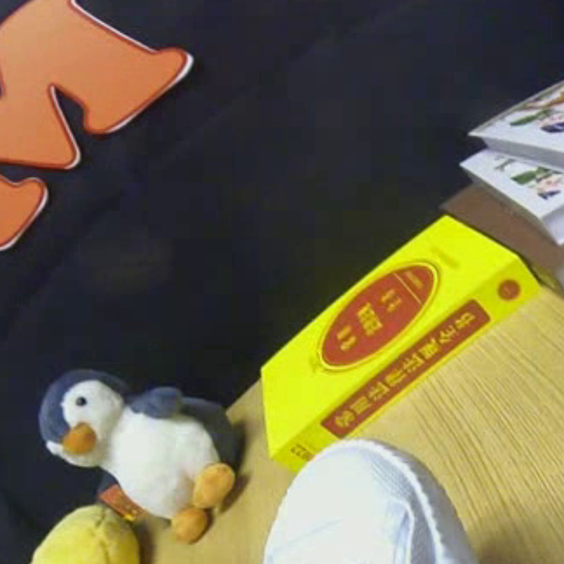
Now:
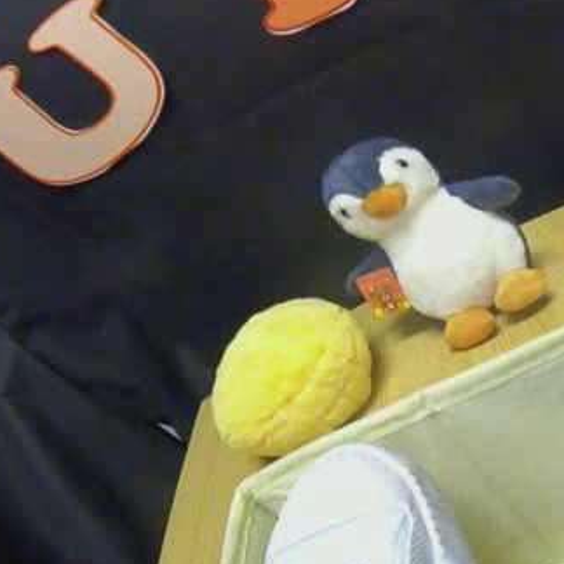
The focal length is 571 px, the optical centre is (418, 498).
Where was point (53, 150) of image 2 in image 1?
out of view
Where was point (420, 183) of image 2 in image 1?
[102, 414]
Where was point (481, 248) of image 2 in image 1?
[167, 459]
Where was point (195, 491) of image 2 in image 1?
out of view
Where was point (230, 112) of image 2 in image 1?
out of view
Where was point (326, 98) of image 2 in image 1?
[62, 305]
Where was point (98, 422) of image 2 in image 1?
out of view
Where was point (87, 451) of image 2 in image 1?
out of view
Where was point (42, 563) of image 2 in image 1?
out of view
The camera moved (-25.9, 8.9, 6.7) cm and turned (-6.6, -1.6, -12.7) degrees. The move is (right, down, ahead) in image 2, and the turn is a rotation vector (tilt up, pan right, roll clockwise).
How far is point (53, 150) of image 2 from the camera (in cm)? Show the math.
In image 1: out of view, so can't triangulate
Depth ≈ 51.3 cm
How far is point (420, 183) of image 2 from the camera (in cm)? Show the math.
In image 1: (102, 414)
Lens distortion: too large to triangulate
Depth ≈ 40.5 cm
